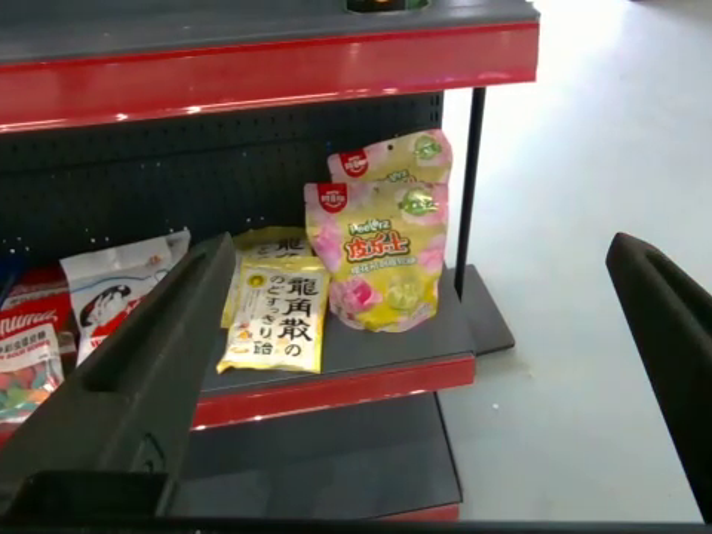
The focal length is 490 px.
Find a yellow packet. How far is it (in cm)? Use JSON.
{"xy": [275, 333], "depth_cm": 64.1}
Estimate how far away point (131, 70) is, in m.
0.31
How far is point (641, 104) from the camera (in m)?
1.93
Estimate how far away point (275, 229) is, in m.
0.80
